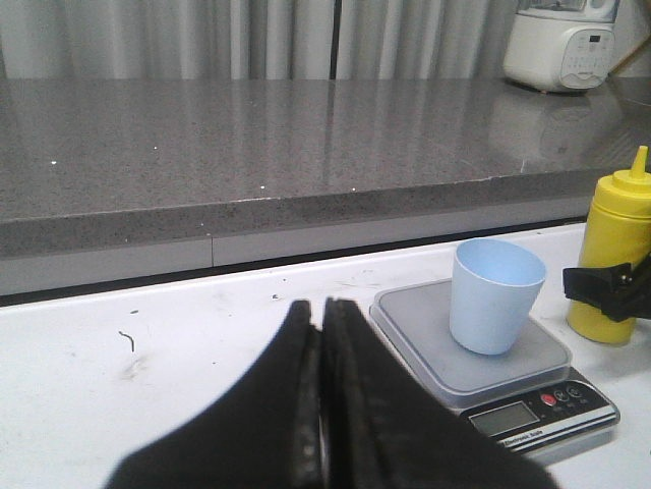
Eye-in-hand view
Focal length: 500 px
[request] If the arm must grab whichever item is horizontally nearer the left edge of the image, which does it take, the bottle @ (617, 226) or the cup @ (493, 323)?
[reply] the cup
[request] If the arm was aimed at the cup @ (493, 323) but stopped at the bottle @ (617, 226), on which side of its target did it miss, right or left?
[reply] right
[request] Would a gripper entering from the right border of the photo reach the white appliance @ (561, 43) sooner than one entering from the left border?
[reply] yes
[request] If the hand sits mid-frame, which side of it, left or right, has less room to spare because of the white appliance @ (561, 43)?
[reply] right
